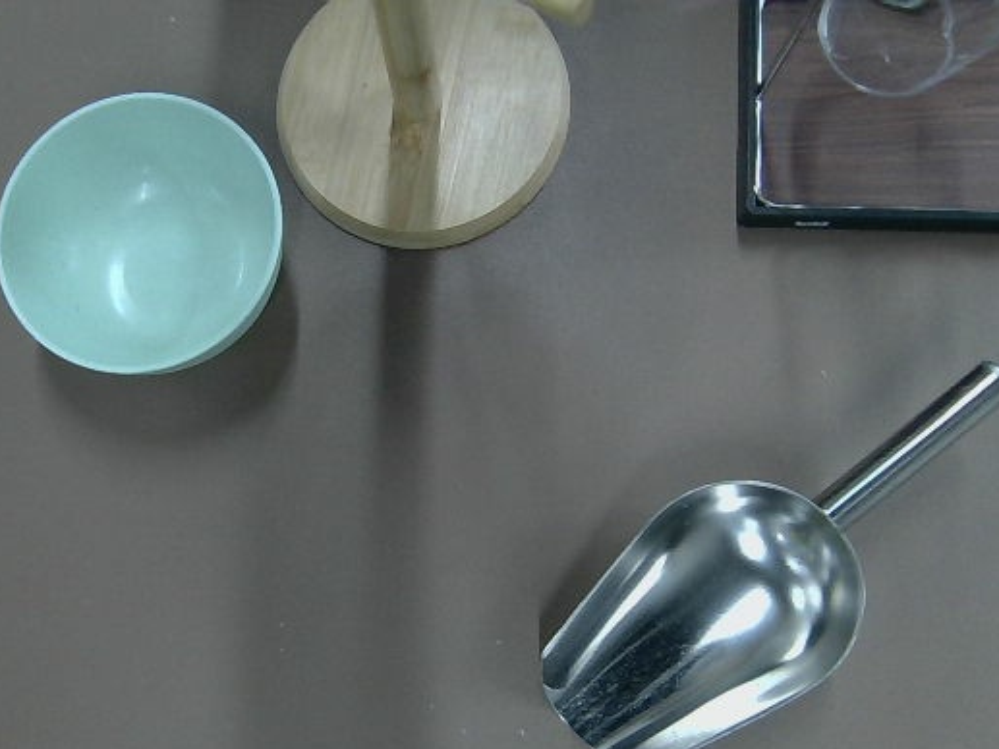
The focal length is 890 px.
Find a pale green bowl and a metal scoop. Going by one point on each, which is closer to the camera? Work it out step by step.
Pale green bowl: pixel (138, 230), depth ≈ 45.7 cm
Metal scoop: pixel (725, 609), depth ≈ 40.2 cm
Compare the depths: 40.2 < 45.7
Closer to the camera: metal scoop
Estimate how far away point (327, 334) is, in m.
0.45
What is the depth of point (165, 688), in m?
0.44
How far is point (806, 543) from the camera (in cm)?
38.7
